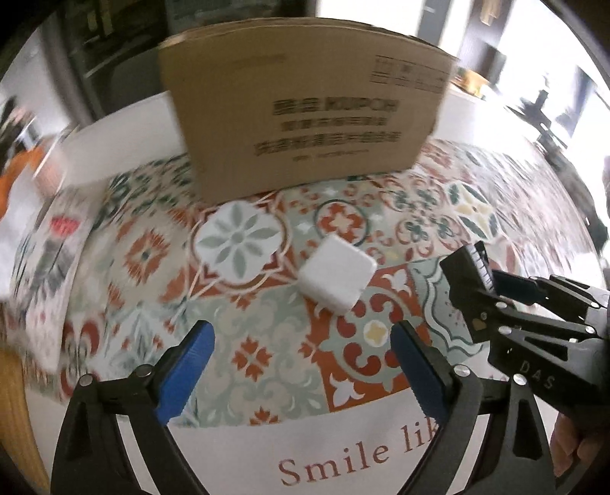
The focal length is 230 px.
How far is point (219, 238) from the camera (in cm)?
19.4
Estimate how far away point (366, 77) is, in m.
0.12
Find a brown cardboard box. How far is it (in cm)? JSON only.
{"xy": [305, 114], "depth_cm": 14.5}
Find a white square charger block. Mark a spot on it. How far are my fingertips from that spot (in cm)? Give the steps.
Where the fingertips would meet: pixel (302, 320), depth ≈ 13.1 cm
White square charger block: pixel (336, 273), depth ≈ 15.4 cm
Forward = object depth - fingertip depth = 15.4 - 13.1 = 2.3 cm
Right of the fingertips ≈ 2.3 cm
Down from the fingertips ≈ -2.5 cm
Distance = √(forward² + right² + down²) = √(2.3² + 2.3² + (-2.5)²) = 4.1 cm
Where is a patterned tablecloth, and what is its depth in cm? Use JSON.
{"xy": [248, 342], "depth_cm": 15.8}
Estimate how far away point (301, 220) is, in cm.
20.6
